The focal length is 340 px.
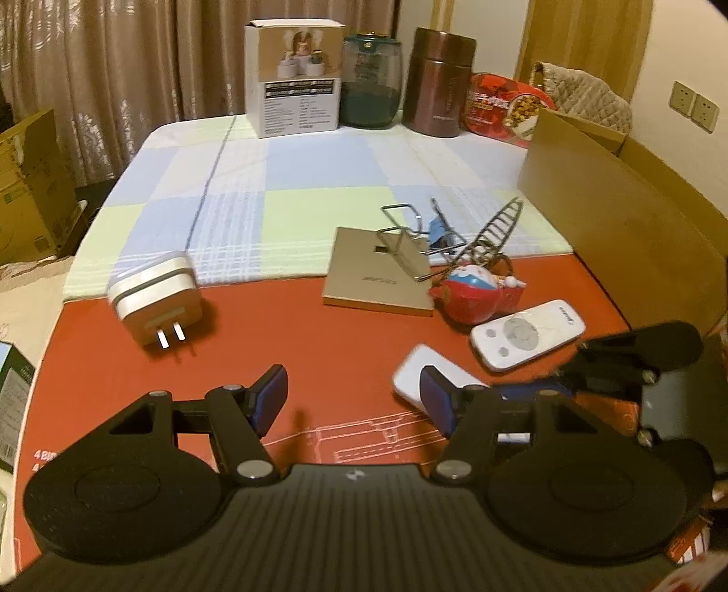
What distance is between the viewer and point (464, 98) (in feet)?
1.68

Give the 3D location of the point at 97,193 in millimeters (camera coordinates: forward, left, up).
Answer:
(1136, 1134, 421)

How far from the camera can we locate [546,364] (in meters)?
0.23

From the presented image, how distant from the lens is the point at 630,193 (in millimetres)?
239

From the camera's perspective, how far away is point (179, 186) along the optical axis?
1.192 feet

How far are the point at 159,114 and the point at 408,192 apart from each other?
1305 mm

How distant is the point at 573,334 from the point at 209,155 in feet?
1.58

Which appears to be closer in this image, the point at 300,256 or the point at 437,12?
the point at 300,256

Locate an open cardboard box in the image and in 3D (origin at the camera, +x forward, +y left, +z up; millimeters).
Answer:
(628, 237), at (253, -270, 51)

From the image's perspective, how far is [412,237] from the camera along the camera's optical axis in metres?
0.31

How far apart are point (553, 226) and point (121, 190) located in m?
0.56

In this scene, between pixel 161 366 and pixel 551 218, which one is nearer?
pixel 161 366

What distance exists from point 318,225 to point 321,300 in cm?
9.6

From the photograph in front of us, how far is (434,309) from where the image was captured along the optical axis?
26.5cm

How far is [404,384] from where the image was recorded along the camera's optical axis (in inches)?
7.65

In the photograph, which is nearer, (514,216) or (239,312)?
(239,312)

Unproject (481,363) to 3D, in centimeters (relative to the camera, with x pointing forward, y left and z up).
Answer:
(23.1, -9.2, -5.3)

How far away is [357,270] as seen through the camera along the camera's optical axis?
278 millimetres
